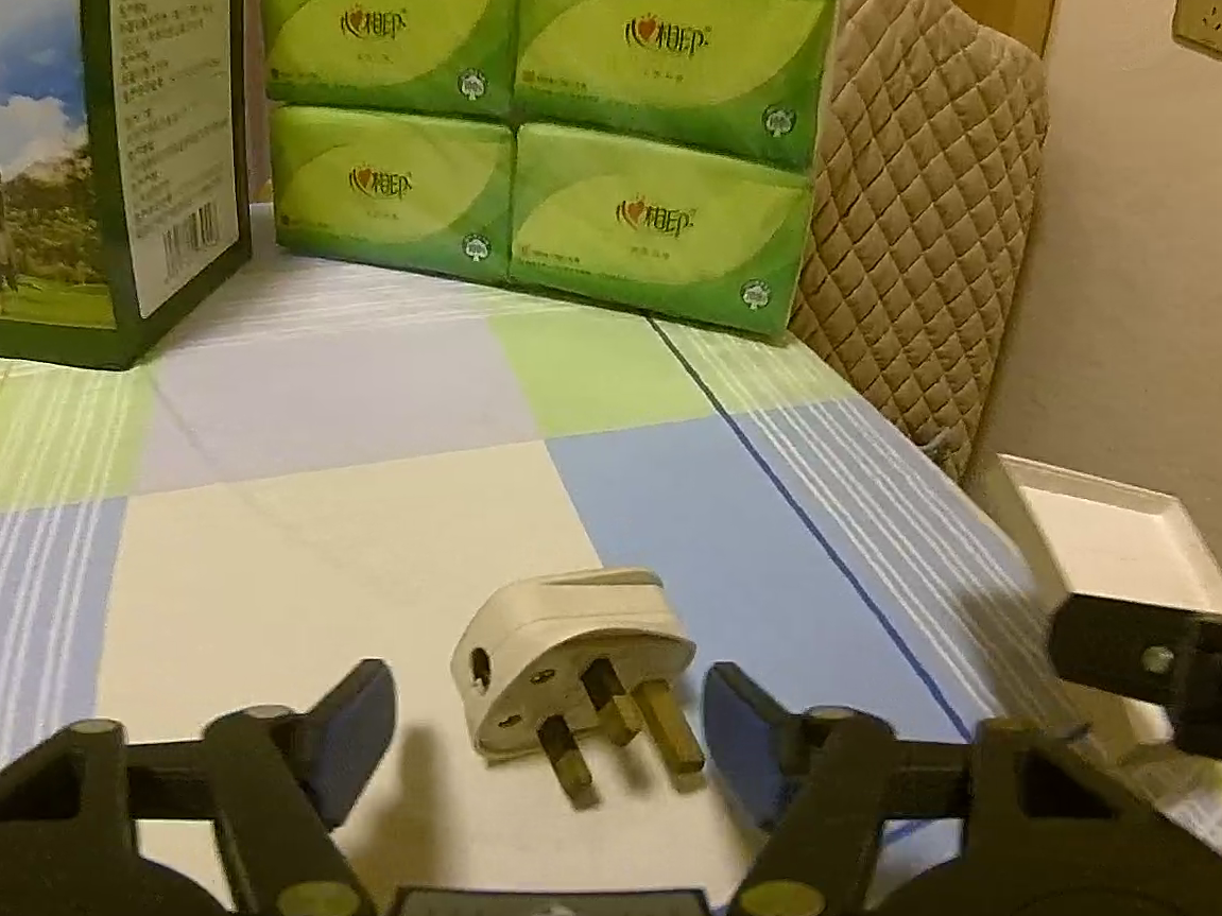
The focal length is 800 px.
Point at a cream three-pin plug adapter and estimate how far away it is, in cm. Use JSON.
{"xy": [556, 660], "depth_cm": 15.4}
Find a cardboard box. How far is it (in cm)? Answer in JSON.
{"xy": [1, 104], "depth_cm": 22.1}
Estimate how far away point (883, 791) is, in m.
0.079
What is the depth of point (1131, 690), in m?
0.119
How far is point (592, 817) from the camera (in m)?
0.168
